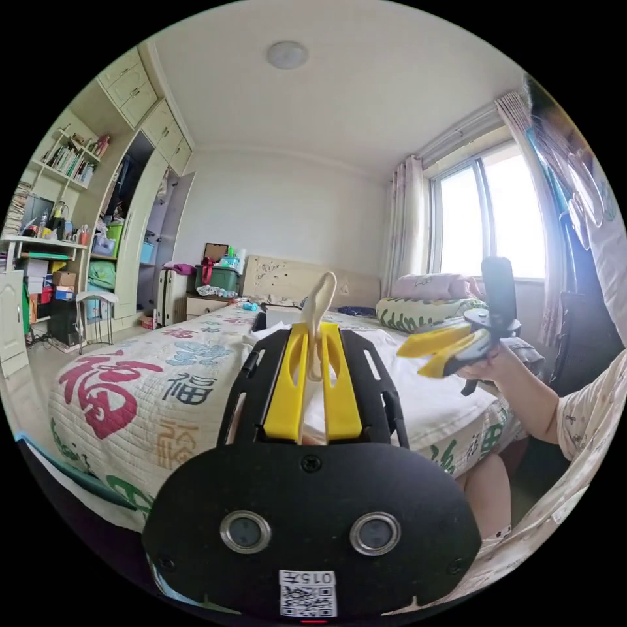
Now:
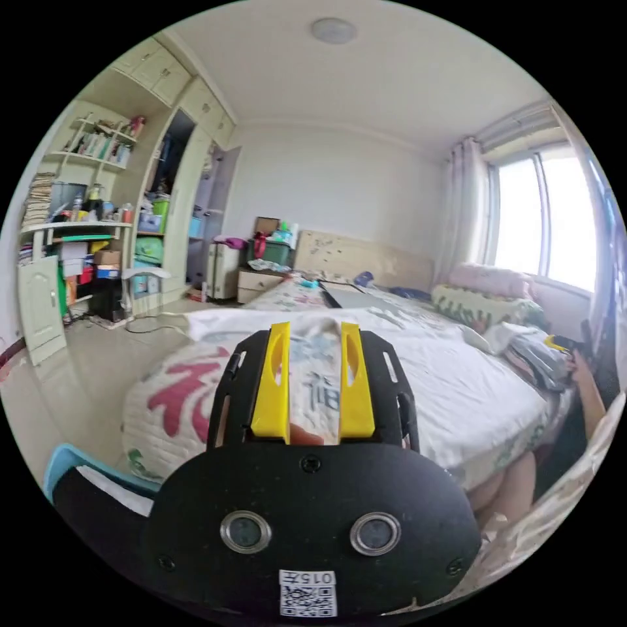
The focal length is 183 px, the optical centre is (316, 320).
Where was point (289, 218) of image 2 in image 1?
[237, 244]
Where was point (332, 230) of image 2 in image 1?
[279, 255]
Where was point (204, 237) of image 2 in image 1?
[155, 263]
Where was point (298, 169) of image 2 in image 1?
[247, 195]
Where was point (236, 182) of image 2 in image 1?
[188, 208]
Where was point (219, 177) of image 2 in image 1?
[172, 202]
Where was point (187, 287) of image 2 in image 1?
[138, 314]
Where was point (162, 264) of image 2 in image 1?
[114, 290]
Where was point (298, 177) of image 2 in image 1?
[246, 203]
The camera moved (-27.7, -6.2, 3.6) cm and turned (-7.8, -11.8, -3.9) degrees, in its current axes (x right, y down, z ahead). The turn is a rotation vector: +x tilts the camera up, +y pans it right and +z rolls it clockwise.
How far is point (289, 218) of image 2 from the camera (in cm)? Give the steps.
Match in image 1: (237, 244)
Lens distortion: too large to triangulate
Depth by eye ≈ 353.5 cm
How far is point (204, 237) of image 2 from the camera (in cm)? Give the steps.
Match in image 1: (155, 263)
Lens distortion: too large to triangulate
Depth by eye ≈ 354.5 cm
